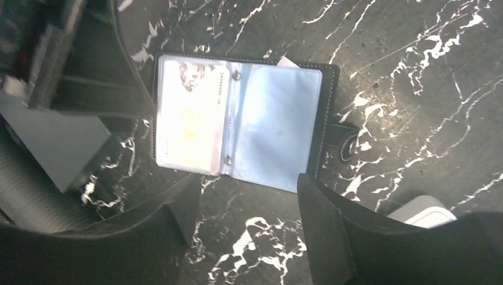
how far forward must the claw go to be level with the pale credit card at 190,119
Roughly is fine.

0.07 meters ahead.

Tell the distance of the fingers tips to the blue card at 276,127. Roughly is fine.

Roughly 0.07 meters.

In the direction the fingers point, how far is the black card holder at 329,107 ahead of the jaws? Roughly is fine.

Still 0.07 meters.

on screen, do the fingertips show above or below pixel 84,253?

The fingertips appear above pixel 84,253 in the photo.

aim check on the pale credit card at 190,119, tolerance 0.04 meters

no

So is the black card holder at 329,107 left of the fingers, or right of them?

Going by the photo, right.

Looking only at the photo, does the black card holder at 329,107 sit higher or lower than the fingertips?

The black card holder at 329,107 is higher in the photo.

